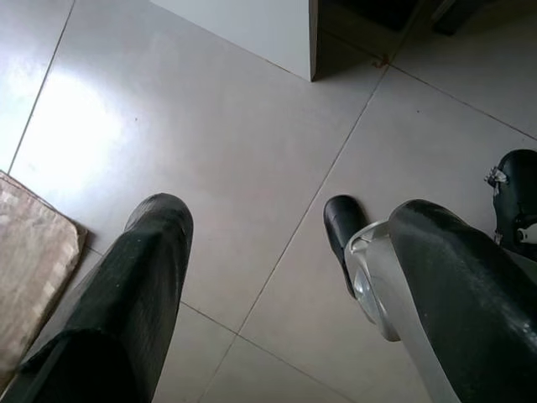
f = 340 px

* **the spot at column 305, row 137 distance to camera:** 25 in
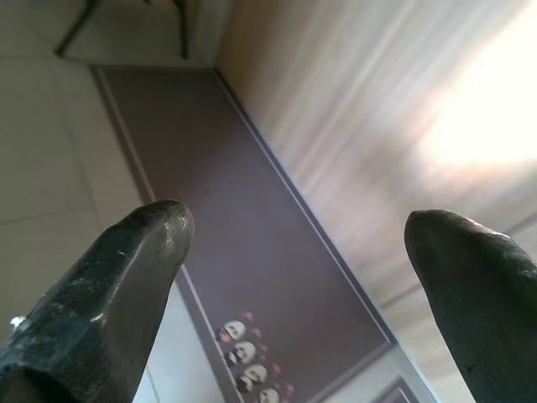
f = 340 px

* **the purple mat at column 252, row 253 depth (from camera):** 35 in
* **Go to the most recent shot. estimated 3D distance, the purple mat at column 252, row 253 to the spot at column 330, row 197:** 11 in
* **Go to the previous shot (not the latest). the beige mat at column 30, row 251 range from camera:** 28 in
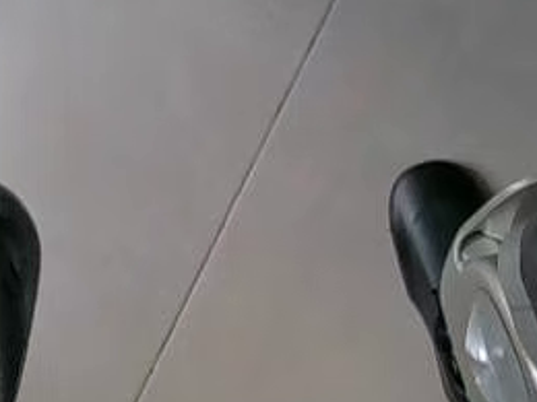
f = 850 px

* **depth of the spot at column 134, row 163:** 25 in
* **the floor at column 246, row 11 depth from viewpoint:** 25 in
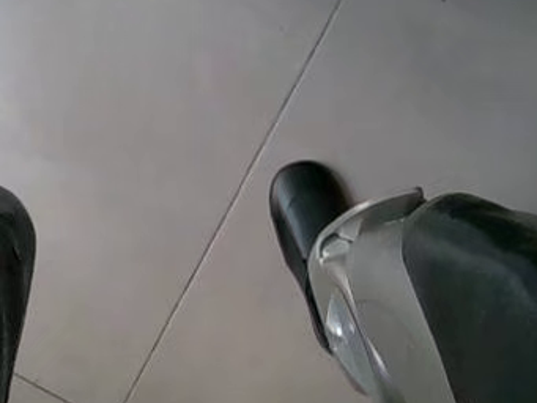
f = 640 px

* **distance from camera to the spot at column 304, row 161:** 25 in
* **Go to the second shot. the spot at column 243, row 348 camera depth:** 30 in
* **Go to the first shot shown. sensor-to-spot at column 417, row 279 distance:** 3 in
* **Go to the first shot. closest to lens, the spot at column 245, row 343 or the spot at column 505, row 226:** the spot at column 505, row 226
